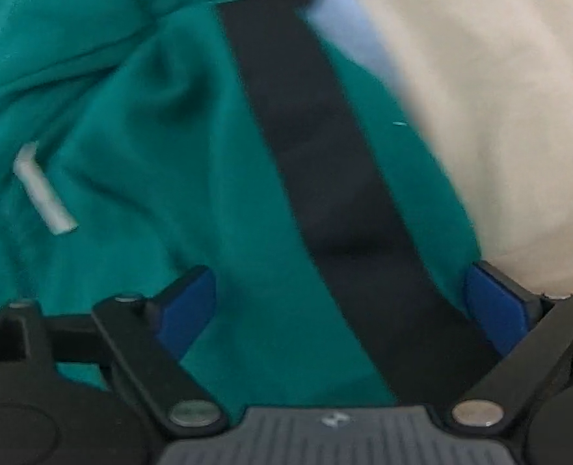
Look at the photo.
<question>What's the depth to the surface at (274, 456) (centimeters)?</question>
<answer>5.4 centimeters.</answer>
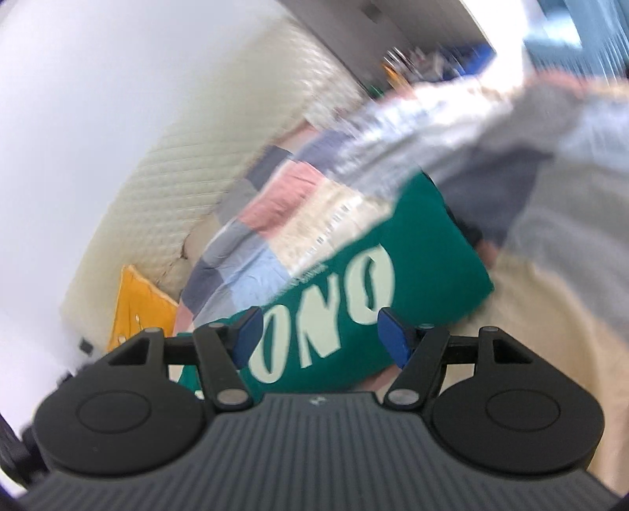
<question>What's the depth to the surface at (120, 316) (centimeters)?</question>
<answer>101.5 centimeters.</answer>
